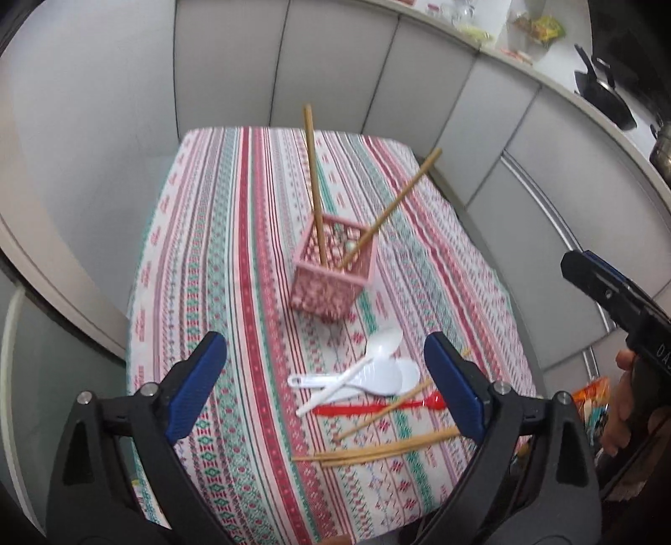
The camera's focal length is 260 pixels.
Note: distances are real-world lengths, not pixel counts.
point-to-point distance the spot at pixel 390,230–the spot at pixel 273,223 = 0.18 m
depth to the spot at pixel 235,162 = 0.42 m
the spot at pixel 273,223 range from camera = 0.36 m
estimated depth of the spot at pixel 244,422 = 0.20 m
